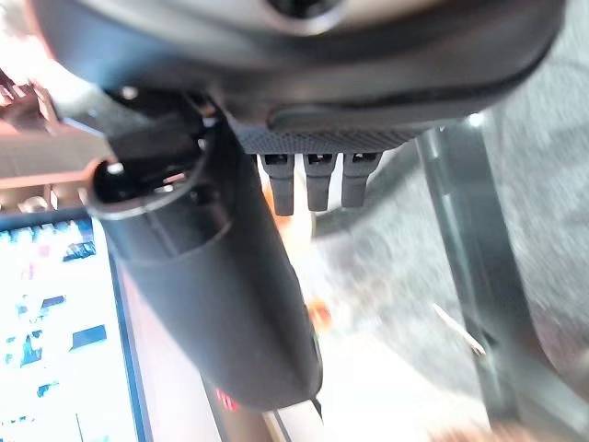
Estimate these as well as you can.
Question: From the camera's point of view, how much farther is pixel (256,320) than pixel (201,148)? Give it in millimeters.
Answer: 21 mm

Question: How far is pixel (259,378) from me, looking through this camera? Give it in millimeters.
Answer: 94 mm

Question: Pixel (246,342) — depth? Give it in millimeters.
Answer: 83 mm

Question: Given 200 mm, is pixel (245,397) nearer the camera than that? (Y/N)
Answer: Y

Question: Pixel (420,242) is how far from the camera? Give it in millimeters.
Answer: 357 mm

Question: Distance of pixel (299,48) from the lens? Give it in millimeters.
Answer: 41 mm

